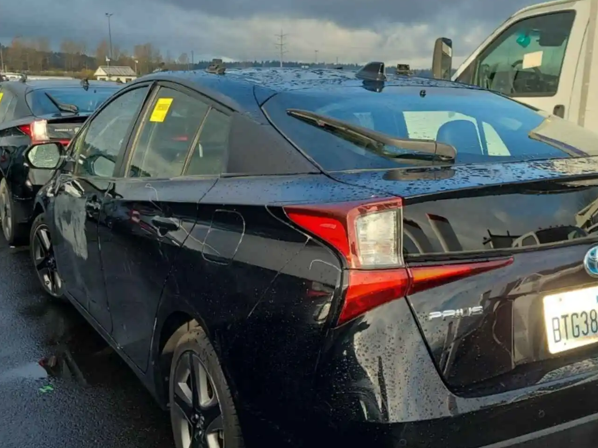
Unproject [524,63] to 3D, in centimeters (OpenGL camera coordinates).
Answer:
(217, 154, -663)

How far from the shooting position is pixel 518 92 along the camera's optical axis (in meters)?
6.68

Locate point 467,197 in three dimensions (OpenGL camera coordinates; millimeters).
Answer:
(497, 78, -2025)

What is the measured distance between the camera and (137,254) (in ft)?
10.1

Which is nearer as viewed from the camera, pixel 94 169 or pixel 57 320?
pixel 94 169

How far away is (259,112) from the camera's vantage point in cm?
264

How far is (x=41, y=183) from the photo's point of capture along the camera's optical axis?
6.52 meters

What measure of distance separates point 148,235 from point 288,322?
1.13 metres

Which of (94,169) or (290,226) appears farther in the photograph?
(94,169)

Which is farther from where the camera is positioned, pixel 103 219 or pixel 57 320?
pixel 57 320

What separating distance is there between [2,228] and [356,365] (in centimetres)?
695

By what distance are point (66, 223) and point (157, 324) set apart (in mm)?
1604

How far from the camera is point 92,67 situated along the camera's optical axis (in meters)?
75.0

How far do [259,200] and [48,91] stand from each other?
6182 millimetres

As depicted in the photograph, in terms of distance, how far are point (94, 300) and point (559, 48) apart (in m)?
4.73

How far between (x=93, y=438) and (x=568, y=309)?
2.33m

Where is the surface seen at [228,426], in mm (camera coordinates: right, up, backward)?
(-244, -706, -2383)

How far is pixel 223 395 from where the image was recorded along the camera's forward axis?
2.40 m

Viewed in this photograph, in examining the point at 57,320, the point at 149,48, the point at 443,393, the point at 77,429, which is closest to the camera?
the point at 443,393

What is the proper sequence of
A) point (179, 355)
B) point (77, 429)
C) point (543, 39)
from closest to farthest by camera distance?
point (179, 355) → point (77, 429) → point (543, 39)

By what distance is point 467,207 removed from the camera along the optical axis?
79.6 inches

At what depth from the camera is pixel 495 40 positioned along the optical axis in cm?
692

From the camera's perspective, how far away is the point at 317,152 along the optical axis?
238 centimetres
